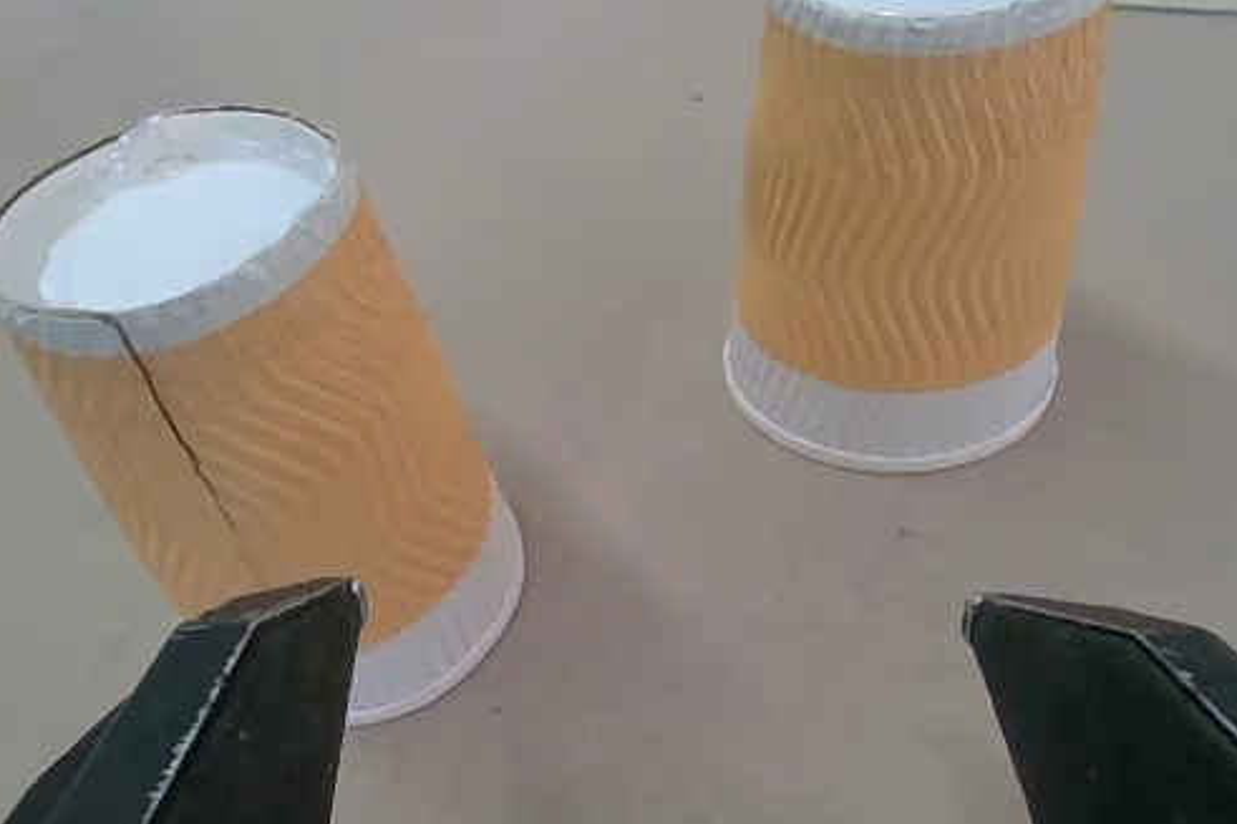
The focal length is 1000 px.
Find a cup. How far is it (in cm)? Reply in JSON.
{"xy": [195, 283], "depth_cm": 13.0}
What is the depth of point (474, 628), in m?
0.189
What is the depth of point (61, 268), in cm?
13.7
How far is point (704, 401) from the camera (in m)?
0.228
